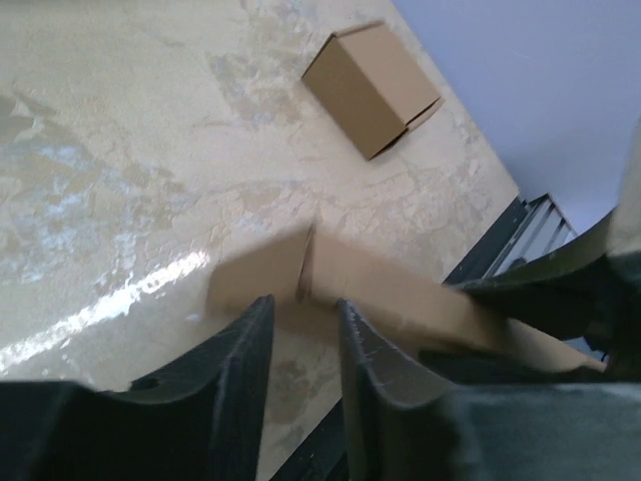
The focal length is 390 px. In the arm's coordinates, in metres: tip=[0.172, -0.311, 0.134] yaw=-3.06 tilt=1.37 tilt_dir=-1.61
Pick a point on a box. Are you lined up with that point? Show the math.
Box: at (305, 265)
Where the gripper would land if lowered vertically: (305, 308)
Offset right in the image ~ -0.003 m
Offset up in the image ~ 0.016 m
Image right, in the arm's axes = (cos(yaw), sin(yaw)) = (cos(-3.06), sin(-3.06)) = (-0.997, -0.082)
Image up, in the arm's axes = (-sin(yaw), cos(yaw)) = (0.082, -0.997)
Move = offset right * image right + offset up * image up = -0.003 * (-0.997, -0.082) + 0.016 * (0.082, -0.997) = (0.004, -0.016) m
Target = tip + move = (0.172, -0.311) + (0.004, -0.016) = (0.176, -0.327) m
Length of the move = sqrt(0.004**2 + (-0.016)**2) = 0.016 m
Lined up (within 0.02 m)? 0.016 < 0.02, so yes
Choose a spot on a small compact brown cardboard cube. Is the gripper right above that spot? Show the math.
Small compact brown cardboard cube: at (364, 75)
Where the gripper would land if lowered vertically: (305, 308)
Offset right in the image ~ 0.090 m
Offset up in the image ~ 0.262 m
Image right, in the arm's axes = (cos(yaw), sin(yaw)) = (cos(-3.06), sin(-3.06)) = (-0.997, -0.082)
Image up, in the arm's axes = (-sin(yaw), cos(yaw)) = (0.082, -0.997)
Move = offset right * image right + offset up * image up = 0.090 * (-0.997, -0.082) + 0.262 * (0.082, -0.997) = (-0.068, -0.269) m
Target = tip + move = (0.172, -0.311) + (-0.068, -0.269) = (0.104, -0.580) m
Length of the move = sqrt((-0.068)**2 + (-0.269)**2) = 0.277 m
Lined up (within 0.02 m)? 0.277 >= 0.02, so no
